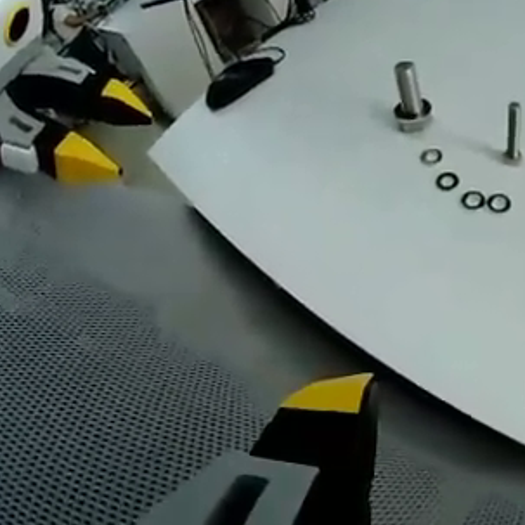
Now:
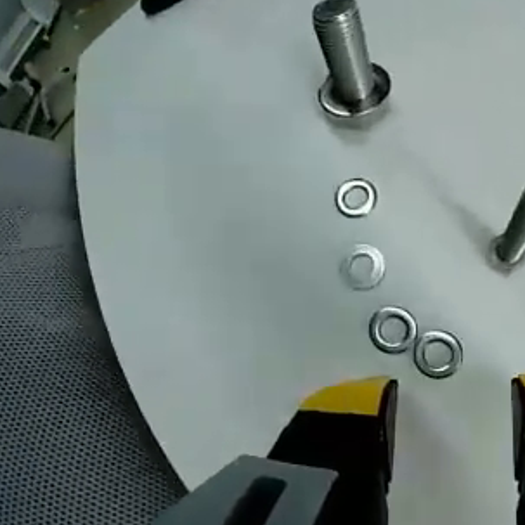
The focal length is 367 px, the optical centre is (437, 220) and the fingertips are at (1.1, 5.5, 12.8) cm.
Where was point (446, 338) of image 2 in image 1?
[501, 193]
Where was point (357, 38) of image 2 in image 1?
[414, 82]
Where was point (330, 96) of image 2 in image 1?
[400, 115]
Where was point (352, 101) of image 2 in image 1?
[413, 115]
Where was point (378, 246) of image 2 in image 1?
[451, 171]
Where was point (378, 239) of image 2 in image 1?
[449, 168]
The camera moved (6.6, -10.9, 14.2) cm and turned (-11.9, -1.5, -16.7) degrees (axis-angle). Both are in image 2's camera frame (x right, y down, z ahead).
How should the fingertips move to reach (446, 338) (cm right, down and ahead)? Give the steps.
Same point in image 1: (501, 193)
Lens distortion: small
With the camera's turn undone = (501, 193) rotated by (11.9, 1.5, 16.7) degrees = (530, 137)
Parallax in y = 137 − 338 = -201 px
Pixels from centre = 137 − 220 = -83 px
Depth = (focal length × move down − pixels from centre × move ahead) ÷ parallax = (367 × (-10.9) − (-83) × 14.2) ÷ (-201) = (-4000.3 − (-1178.6)) ÷ (-201) = -2821.7 ÷ (-201) = 14.0 cm
Right of the camera ≈ 0.4 cm
Down from the camera ≈ 4.7 cm
Offset = (right, down, depth) − fingertips = (0.4, 4.7, 14.0) − (1.1, 5.5, 12.8) = (-0.7, -0.8, 1.2) cm
Between the fingers? maybe
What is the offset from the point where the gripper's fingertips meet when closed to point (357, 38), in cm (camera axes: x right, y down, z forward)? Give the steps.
Same point in image 1: (414, 82)
Lens distortion: too large to triangulate
Depth ≈ 13.4 cm
Right of the camera ≈ -3.2 cm
Down from the camera ≈ -7.4 cm
Offset = (right, down, depth) − fingertips = (-3.2, -7.4, 13.4) − (1.1, 5.5, 12.8) = (-4.3, -12.9, 0.6) cm
Between the fingers? no
